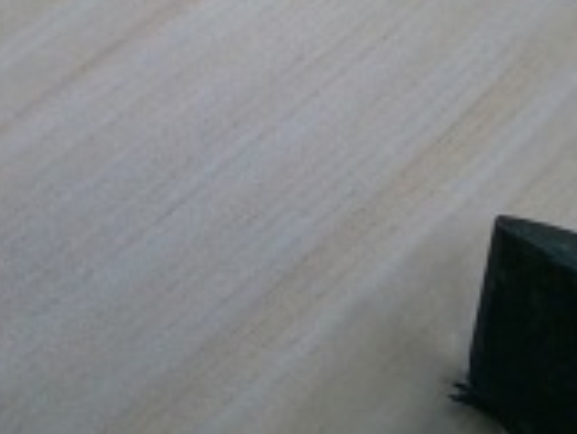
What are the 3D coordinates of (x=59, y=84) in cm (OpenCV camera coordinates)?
(-3.8, -2.2, 12.5)

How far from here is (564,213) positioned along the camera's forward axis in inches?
5.20

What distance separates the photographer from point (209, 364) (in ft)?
0.358

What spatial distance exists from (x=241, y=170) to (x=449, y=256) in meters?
0.033

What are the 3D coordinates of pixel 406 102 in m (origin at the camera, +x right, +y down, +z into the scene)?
(0.018, -0.019, 0.137)

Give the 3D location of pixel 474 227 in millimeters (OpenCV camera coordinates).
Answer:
(27, 2, 128)

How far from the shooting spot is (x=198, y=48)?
0.438 feet

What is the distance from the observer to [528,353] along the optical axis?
88 millimetres

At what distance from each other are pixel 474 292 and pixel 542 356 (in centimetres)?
3.7

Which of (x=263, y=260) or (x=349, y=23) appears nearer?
(x=263, y=260)

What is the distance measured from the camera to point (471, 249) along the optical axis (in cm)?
12.6

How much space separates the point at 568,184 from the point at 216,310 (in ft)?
0.196

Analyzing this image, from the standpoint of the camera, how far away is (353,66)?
138 mm

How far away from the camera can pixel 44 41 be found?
128 mm

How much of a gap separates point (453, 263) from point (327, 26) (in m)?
0.047

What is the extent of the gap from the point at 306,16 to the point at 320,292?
0.052 meters

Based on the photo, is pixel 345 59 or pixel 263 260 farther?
pixel 345 59

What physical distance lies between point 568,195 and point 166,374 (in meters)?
0.069

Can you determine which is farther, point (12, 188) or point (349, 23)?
point (349, 23)

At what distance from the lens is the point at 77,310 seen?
4.26 inches

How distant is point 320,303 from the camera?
11.7 centimetres
